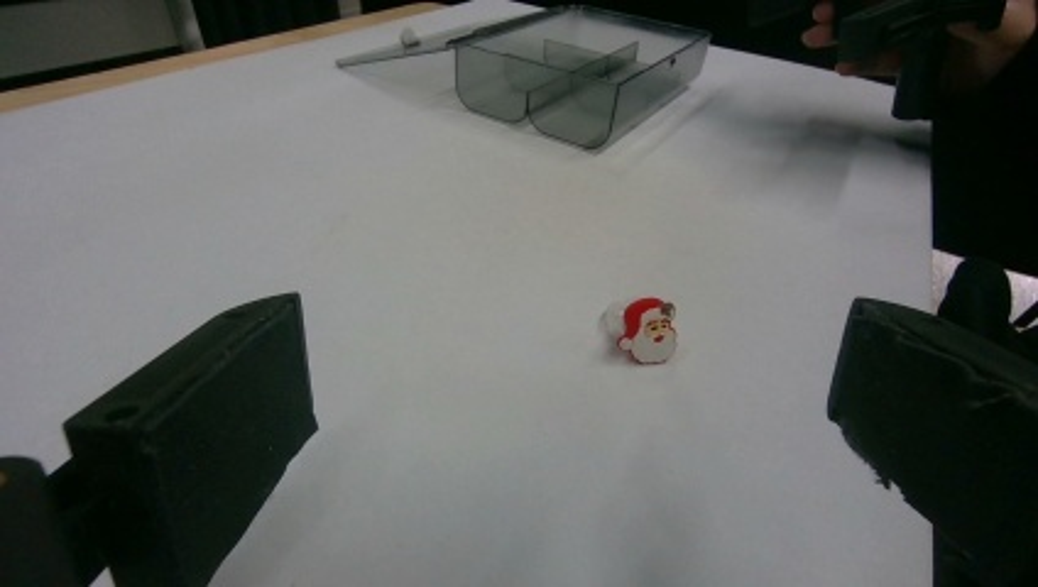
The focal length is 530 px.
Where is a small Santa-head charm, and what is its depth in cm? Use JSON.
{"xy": [640, 321], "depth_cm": 19.4}
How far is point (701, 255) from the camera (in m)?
0.264
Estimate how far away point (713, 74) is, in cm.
49.4
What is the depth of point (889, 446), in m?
0.075
